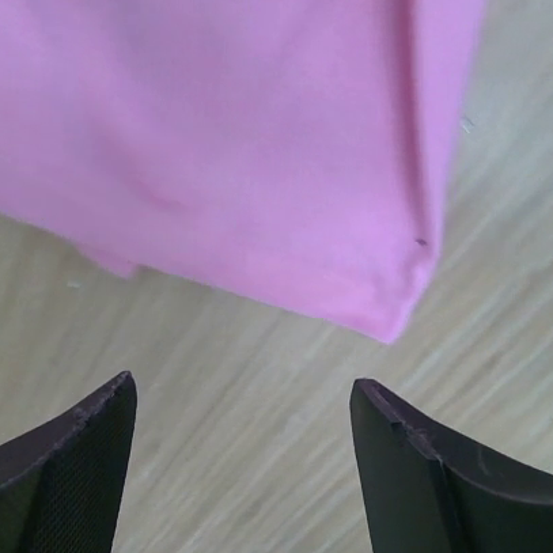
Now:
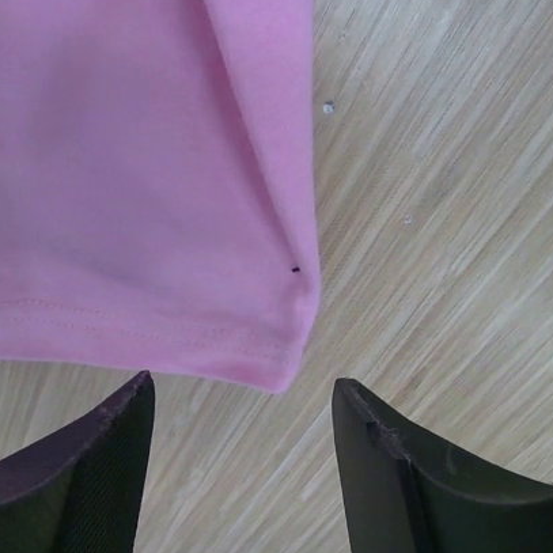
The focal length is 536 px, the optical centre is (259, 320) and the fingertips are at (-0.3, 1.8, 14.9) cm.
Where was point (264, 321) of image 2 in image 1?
[386, 282]
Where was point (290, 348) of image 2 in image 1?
[405, 305]
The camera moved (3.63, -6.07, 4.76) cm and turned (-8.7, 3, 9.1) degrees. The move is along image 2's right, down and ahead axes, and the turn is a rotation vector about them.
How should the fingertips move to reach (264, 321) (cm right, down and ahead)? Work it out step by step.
Match in image 1: (386, 282)
Lens distortion: small
Corrected for the turn = (386, 282) rotated by (8.7, -3, -9.1) degrees = (345, 182)
Shift in y = 182 − 321 = -139 px
Pixels from centre = 182 − 320 = -138 px
Depth = (focal length × move down − pixels from centre × move ahead) ÷ shift = (536 × (-6.07) − (-138) × 4.76) ÷ (-139) = (-3253.52 − (-656.88)) ÷ (-139) = -2596.64 ÷ (-139) = 18.7 cm
Right of the camera = (x − centre x) × depth ÷ focal length = (264 − 259) × 18.7 ÷ 536 = 0.2 cm
Down from the camera = (y − centre y) × depth ÷ focal length = (321 − 320) × 18.7 ÷ 536 = 0.0 cm
Offset = (right, down, depth) − fingertips = (0.2, 0.0, 18.7) − (-0.3, 1.8, 14.9) = (0.5, -1.8, 3.8) cm
If I closed now, would that point be between the fingertips? no
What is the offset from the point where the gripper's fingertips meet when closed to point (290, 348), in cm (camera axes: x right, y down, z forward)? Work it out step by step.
Match in image 1: (405, 305)
Lens distortion: small
Corrected for the turn = (405, 305) rotated by (8.7, -3, -9.1) degrees = (367, 203)
Shift in y = 203 − 348 = -145 px
Pixels from centre = 203 − 320 = -117 px
Depth = (focal length × move down − pixels from centre × move ahead) ÷ shift = (536 × (-6.07) − (-117) × 4.76) ÷ (-145) = (-3253.52 − (-556.92)) ÷ (-145) = -2696.6 ÷ (-145) = 18.6 cm
Right of the camera = (x − centre x) × depth ÷ focal length = (290 − 259) × 18.6 ÷ 536 = 1.1 cm
Down from the camera = (y − centre y) × depth ÷ focal length = (348 − 320) × 18.6 ÷ 536 = 1.0 cm
Offset = (right, down, depth) − fingertips = (1.1, 1.0, 18.6) − (-0.3, 1.8, 14.9) = (1.4, -0.8, 3.7) cm
If I closed now, would that point be between the fingertips? no
